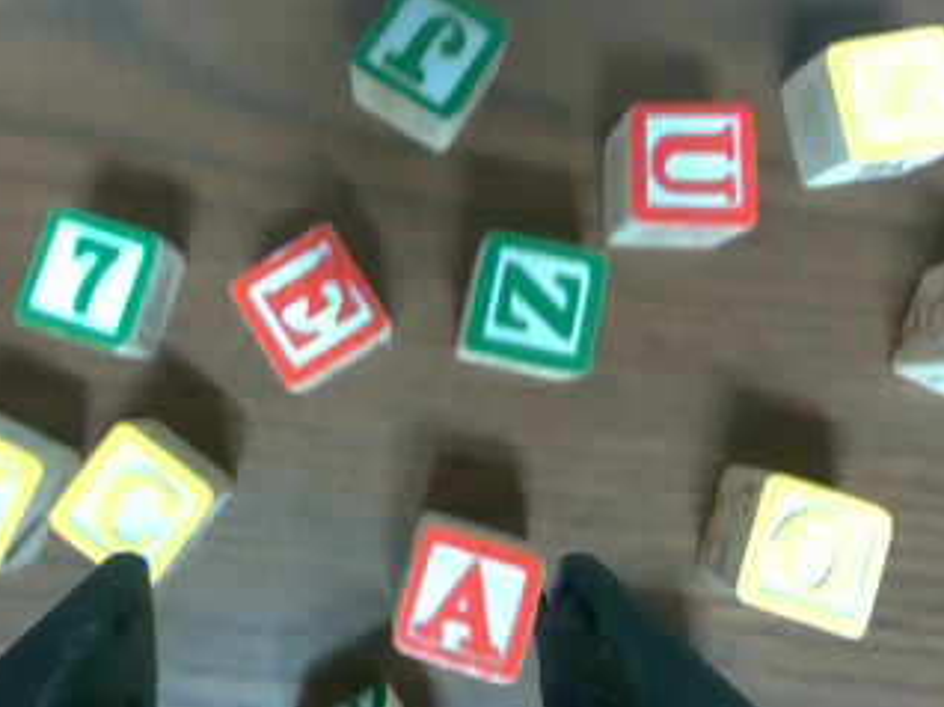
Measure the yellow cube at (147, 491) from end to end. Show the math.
Actual size ≈ 3.3 cm
Opposite edges: (95, 560), (184, 444)
Apparent size = √((184 - 95)² + (560 - 444)²) = 146 px
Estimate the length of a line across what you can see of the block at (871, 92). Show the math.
Actual size ≈ 3.4 cm
Opposite edges: (859, 40), (892, 175)
Apparent size = √((892 - 859)² + (175 - 40)²) = 139 px
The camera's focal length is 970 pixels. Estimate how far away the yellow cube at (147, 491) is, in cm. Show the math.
Distance from the camera = focal length · actual size / apparent size = 970 · 3.3 / 146 = 21.9 cm
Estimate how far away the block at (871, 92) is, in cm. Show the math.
Distance from the camera = focal length · actual size / apparent size = 970 · 3.4 / 139 = 23.7 cm
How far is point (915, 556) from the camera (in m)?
0.24
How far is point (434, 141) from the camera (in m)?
0.26
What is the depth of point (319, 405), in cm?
25.8
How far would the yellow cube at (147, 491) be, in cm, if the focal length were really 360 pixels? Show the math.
Distance from the camera = focal length · actual size / apparent size = 360 · 3.3 / 146 = 8.1 cm
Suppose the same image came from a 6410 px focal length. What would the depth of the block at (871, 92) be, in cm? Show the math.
Distance from the camera = focal length · actual size / apparent size = 6410 · 3.4 / 139 = 156.8 cm
